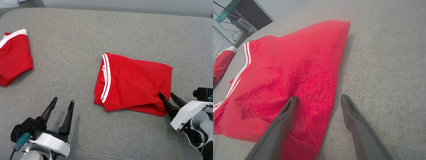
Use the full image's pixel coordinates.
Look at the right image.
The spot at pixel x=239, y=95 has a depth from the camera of 4.6 inches.
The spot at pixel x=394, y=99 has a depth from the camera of 3.1 inches.
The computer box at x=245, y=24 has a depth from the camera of 44.5 inches.
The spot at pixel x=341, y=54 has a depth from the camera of 4.3 inches.
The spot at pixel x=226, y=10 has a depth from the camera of 36.3 inches.
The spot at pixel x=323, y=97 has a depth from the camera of 3.9 inches.
